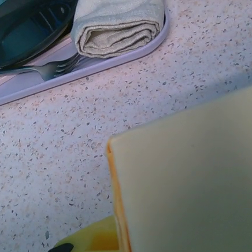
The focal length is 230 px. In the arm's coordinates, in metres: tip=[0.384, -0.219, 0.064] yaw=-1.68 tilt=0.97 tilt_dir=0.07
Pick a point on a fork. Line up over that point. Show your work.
Fork: pixel (46, 70)
Going straight down, the gripper lands at: (174, 231)
Error right in the picture: about -0.122 m
Error up in the picture: about 0.152 m
Picture right, in the arm's axes = (cos(yaw), sin(yaw)) = (cos(-1.68), sin(-1.68)) = (-0.109, -0.994)
Picture up, in the arm's axes = (-sin(yaw), cos(yaw)) = (0.994, -0.109)
Move = error right * picture right + error up * picture up = -0.122 * (-0.109, -0.994) + 0.152 * (0.994, -0.109) = (0.164, 0.105) m
Target = tip + move = (0.384, -0.219) + (0.164, 0.105) = (0.548, -0.114) m
Length of the move = sqrt(0.164^2 + 0.105^2) = 0.195 m
Lined up already (within 0.02 m)? 0.195 >= 0.02, so no
